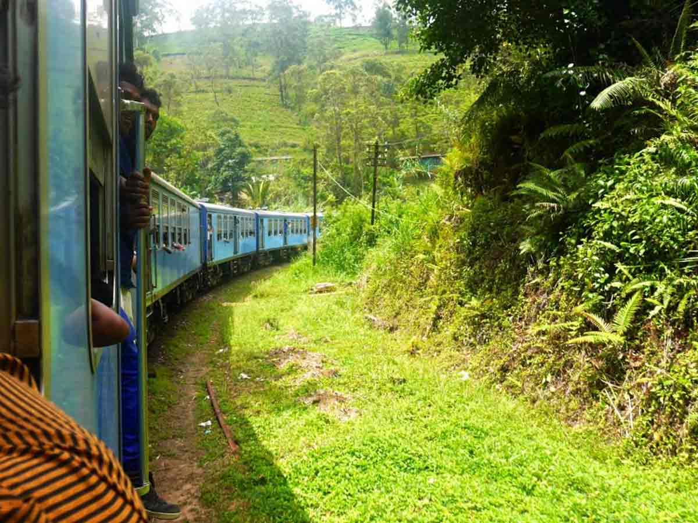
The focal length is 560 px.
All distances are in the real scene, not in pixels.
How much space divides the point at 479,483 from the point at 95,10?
377cm

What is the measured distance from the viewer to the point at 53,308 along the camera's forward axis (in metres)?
1.37

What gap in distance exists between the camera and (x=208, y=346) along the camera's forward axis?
9.14 m

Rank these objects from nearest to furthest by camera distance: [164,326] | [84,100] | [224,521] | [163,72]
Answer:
[84,100] → [224,521] → [164,326] → [163,72]

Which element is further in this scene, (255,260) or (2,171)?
(255,260)

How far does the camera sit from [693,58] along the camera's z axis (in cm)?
612

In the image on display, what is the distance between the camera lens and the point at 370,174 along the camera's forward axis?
32156 millimetres

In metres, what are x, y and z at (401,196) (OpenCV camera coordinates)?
(1.46, -1.81, 15.61)

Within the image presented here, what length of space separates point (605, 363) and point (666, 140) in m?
2.36

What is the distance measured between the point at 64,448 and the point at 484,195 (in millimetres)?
8585

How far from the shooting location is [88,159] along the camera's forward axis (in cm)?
173

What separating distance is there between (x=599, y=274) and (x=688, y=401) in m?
1.52

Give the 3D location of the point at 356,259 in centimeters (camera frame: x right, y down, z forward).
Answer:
(21, -6, 1622)

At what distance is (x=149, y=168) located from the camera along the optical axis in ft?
9.21

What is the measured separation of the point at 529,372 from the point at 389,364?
6.42 ft

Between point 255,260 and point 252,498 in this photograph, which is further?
point 255,260

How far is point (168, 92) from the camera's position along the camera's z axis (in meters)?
50.0

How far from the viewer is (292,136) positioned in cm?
6888

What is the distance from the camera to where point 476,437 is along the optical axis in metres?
4.82

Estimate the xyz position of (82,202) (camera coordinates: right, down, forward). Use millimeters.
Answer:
(-797, -176, 1669)

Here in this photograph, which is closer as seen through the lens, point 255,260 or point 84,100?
point 84,100

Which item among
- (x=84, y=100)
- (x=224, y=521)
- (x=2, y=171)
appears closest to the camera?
(x=2, y=171)

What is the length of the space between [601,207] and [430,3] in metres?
4.37
